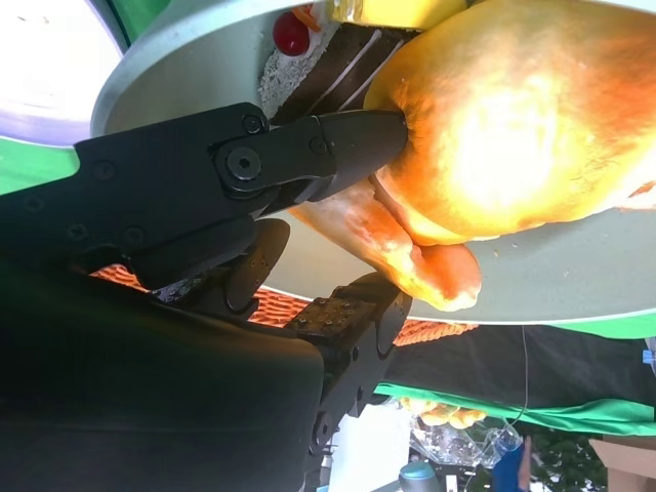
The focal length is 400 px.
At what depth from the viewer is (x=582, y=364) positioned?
94.5cm

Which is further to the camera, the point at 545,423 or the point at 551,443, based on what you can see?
the point at 551,443

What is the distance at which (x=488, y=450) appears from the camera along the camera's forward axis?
3.000ft

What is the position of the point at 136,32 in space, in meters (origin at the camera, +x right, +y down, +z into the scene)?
(-0.082, -0.089, 0.165)

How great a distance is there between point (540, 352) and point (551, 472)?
13.591ft

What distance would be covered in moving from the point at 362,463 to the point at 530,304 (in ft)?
6.145

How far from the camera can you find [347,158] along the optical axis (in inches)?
3.61

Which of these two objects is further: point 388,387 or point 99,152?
point 388,387

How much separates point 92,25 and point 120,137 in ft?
0.476

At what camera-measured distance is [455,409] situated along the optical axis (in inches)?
40.53

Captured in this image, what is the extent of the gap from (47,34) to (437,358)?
2.967 ft

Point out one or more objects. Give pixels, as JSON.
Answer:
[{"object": "layered cake slice", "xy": [318, 72]}]

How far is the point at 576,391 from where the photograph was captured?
0.930 meters

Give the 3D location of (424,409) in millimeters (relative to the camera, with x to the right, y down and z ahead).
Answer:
(235, 423, 1022)

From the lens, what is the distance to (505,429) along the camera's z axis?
0.929m

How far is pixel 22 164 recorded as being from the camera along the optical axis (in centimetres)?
33.0

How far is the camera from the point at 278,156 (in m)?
0.082

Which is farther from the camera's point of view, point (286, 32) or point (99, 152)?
point (286, 32)
